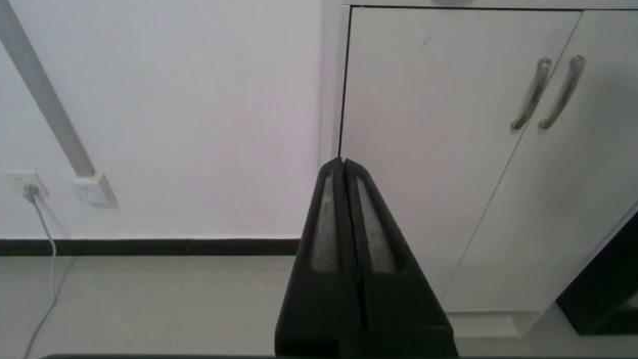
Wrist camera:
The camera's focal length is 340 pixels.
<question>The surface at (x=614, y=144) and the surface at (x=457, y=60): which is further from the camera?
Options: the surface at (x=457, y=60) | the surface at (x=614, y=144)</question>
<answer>the surface at (x=614, y=144)</answer>
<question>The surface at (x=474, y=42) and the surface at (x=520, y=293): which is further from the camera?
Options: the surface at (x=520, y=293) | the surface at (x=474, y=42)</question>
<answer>the surface at (x=520, y=293)</answer>
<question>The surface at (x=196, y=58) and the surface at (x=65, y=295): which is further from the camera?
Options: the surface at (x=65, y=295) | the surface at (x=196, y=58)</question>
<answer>the surface at (x=65, y=295)</answer>
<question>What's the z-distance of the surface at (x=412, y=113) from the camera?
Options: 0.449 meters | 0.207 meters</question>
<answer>0.449 meters</answer>
